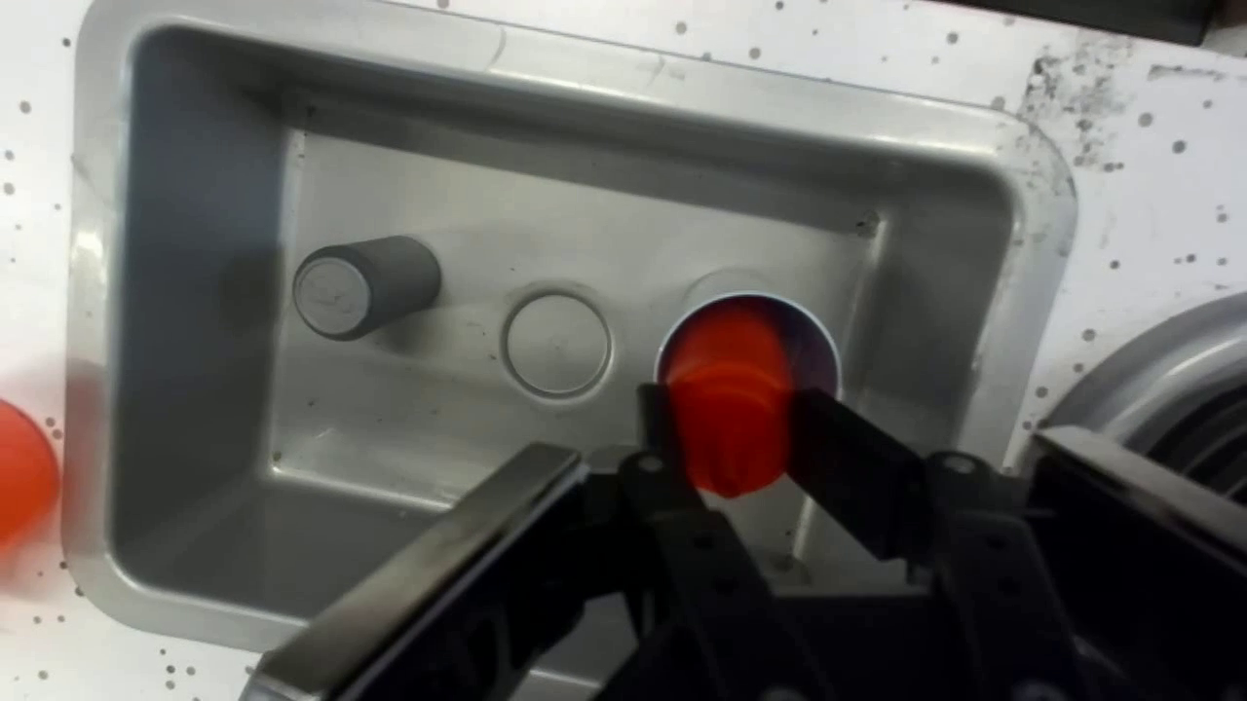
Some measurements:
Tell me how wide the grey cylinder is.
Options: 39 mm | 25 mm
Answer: 25 mm
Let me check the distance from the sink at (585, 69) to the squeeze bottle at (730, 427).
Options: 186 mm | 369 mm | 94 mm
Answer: 94 mm
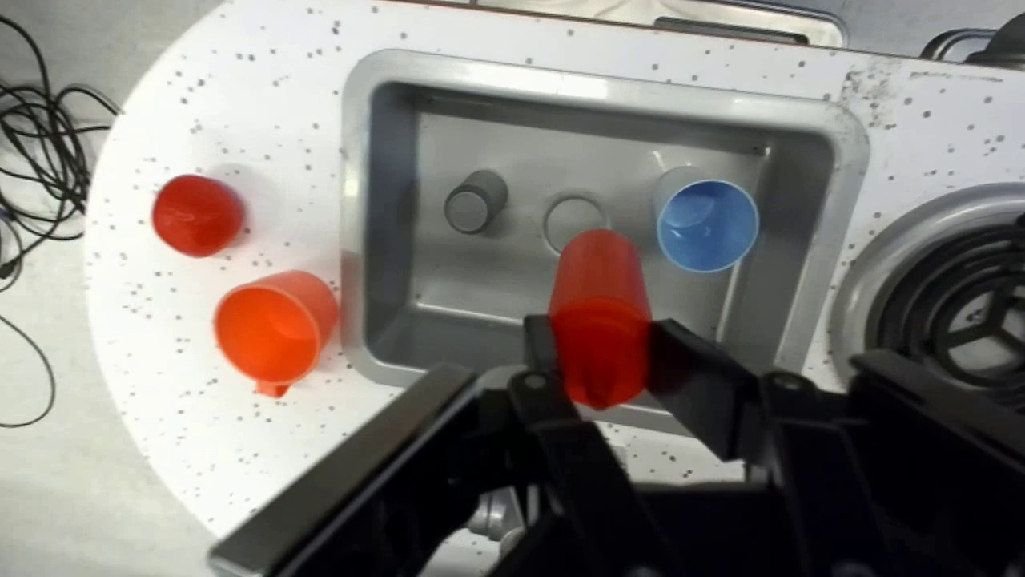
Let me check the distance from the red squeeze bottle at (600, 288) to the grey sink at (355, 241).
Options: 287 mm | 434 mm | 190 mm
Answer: 190 mm
